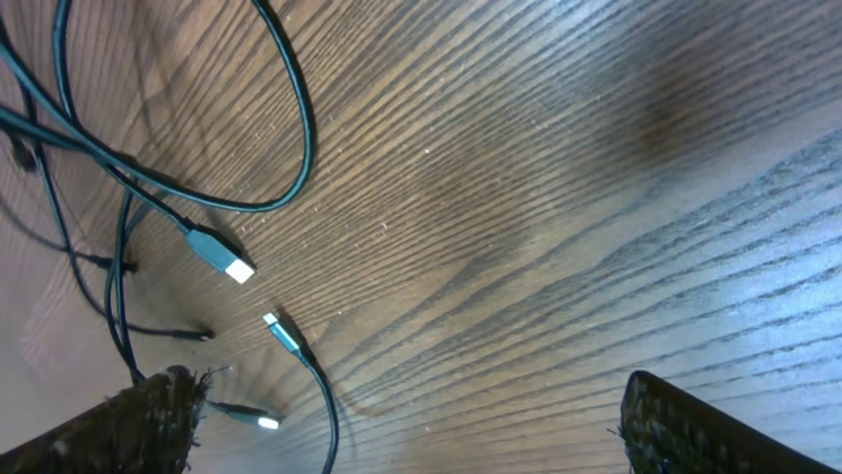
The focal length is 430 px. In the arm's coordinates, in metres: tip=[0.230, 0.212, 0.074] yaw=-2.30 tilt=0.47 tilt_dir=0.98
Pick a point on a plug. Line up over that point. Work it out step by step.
Plug: at (212, 245)
Where the gripper would land: (519, 233)
Error right in the picture ≈ -0.173 m
Error up in the picture ≈ -0.047 m
Picture right, in the arm's axes = (cos(yaw), sin(yaw)) = (cos(-2.30), sin(-2.30)) = (-0.666, -0.746)
Picture up, in the arm's axes = (-sin(yaw), cos(yaw)) = (0.746, -0.666)
Move = error right * picture right + error up * picture up = -0.173 * (-0.666, -0.746) + (-0.047) * (0.746, -0.666) = (0.080, 0.160) m
Target = tip + move = (0.230, 0.212) + (0.080, 0.160) = (0.310, 0.372) m
Distance to move = sqrt(0.080^2 + 0.160^2) = 0.179 m
Already lined up (within 0.02 m)? 0.179 >= 0.02, so no
